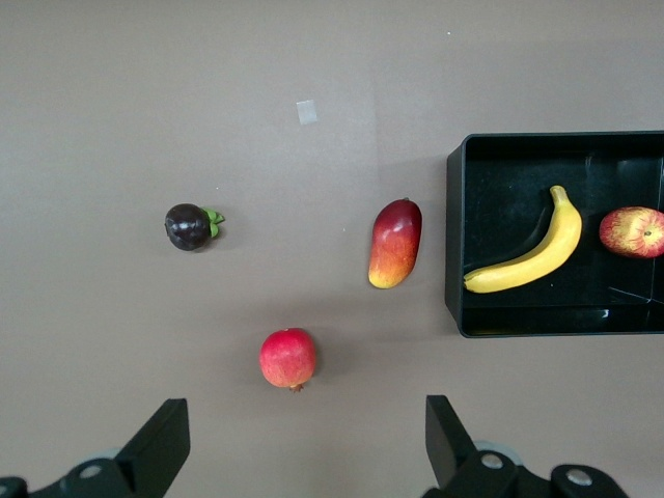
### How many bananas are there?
One

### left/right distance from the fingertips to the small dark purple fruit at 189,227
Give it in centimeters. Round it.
18 cm to the left

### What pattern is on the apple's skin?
Yellowish streaks and speckles on red

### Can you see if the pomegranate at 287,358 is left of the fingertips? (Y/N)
Y

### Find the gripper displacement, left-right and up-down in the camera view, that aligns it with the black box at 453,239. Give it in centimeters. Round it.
16 cm to the right, then 5 cm up

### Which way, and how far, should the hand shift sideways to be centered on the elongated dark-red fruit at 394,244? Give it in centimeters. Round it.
9 cm to the right

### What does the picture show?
A robot gripper's dark fingers are at the bottom edge of a plain light surface with several pieces of produce, some loose and some in a black tray.

